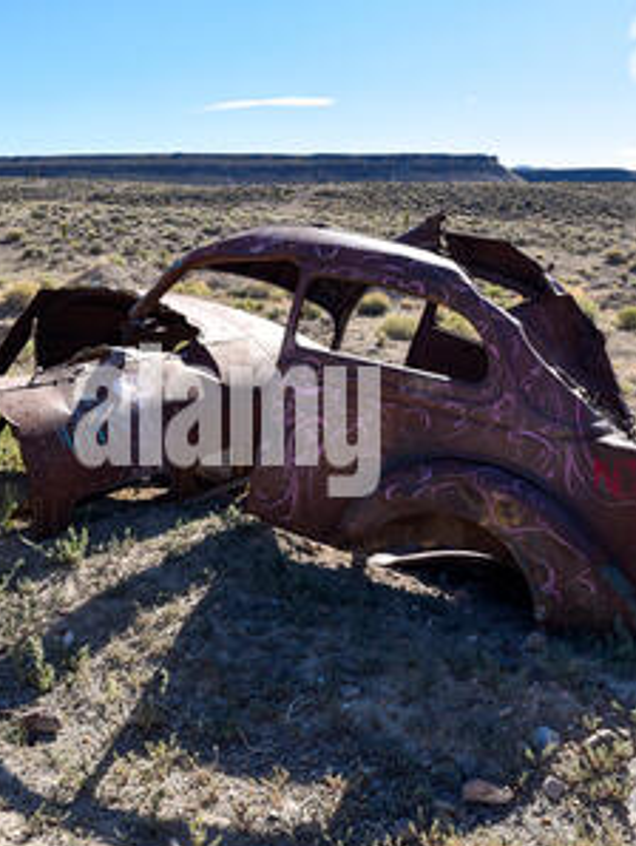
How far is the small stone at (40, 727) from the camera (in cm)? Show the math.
Edge pixels: (18, 725), (61, 725)
Actual size ≈ 18.8 cm
Size in pixels = 61 - 18 = 43 px
Focal length ≈ 770 px
Distance = focal length × actual size / size in pixels = 770 × 18.8 / 43 = 336.7 cm
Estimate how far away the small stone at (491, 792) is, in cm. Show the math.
Edge pixels: (461, 789), (514, 798)
Actual size ≈ 20.1 cm
Size in pixels = √((514 - 461)² + (798 - 789)²) = 54 px
Distance = focal length × actual size / size in pixels = 770 × 20.1 / 54 = 286.6 cm
